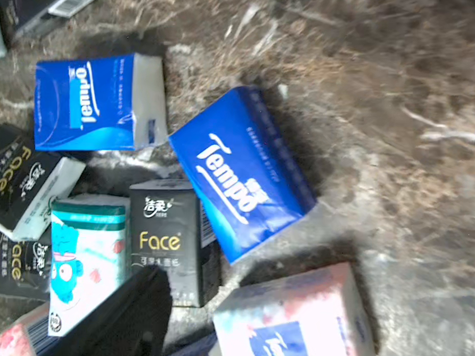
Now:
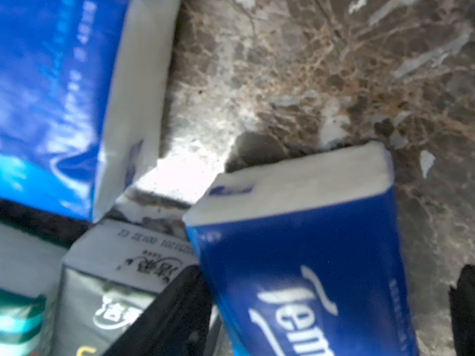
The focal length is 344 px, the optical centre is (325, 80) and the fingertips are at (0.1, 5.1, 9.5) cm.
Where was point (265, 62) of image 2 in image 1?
[200, 73]
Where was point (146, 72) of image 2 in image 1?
[149, 87]
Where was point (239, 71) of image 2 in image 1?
[192, 81]
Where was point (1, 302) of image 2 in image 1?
[108, 209]
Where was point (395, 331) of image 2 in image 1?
[257, 153]
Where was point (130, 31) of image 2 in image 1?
[136, 66]
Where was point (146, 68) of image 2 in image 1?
[149, 84]
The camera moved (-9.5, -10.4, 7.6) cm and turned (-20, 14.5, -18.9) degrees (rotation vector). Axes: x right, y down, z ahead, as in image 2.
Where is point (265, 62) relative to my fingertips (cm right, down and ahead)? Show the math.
Match in image 1: (200, 73)
Lens distortion: small
With the camera's turn undone = (200, 73) rotated by (20, -14.5, 18.9) degrees = (104, -132)
Parallax in y = -132 - 62 = -194 px
Pixels from centre = -132 - 80 = -212 px
Depth = (focal length * move down - pixels from centre * move ahead) / parallax = (344 * (-10.4) - (-212) * 7.6) / (-194) = (-3577.6 - (-1611.2)) / (-194) = -1966.4 / (-194) = 10.1 cm
Right of the camera = (x - centre x) * depth / focal length = (265 - 325) * 10.1 / 344 = -1.8 cm
Down from the camera = (y - centre y) * depth / focal length = (62 - 80) * 10.1 / 344 = -0.5 cm
Offset = (right, down, depth) - fingertips = (-1.8, -0.5, 10.1) - (0.1, 5.1, 9.5) = (-1.9, -5.6, 0.6) cm
Would the fingertips close on that exact spot? no
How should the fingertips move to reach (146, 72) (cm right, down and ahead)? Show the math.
Match in image 1: (149, 87)
Lens distortion: small
With the camera's turn undone = (149, 87) rotated by (20, -14.5, 18.9) degrees = (27, -142)
Parallax in y = -142 - 72 = -214 px
Pixels from centre = -142 - 80 = -222 px
Depth = (focal length * move down - pixels from centre * move ahead) / parallax = (344 * (-10.4) - (-222) * 7.6) / (-214) = (-3577.6 - (-1687.2)) / (-214) = -1890.4 / (-214) = 8.8 cm
Right of the camera = (x - centre x) * depth / focal length = (146 - 325) * 8.8 / 344 = -4.6 cm
Down from the camera = (y - centre y) * depth / focal length = (72 - 80) * 8.8 / 344 = -0.2 cm
Offset = (right, down, depth) - fingertips = (-4.6, -0.2, 8.8) - (0.1, 5.1, 9.5) = (-4.7, -5.3, -0.7) cm
Would the fingertips close on that exact spot? no
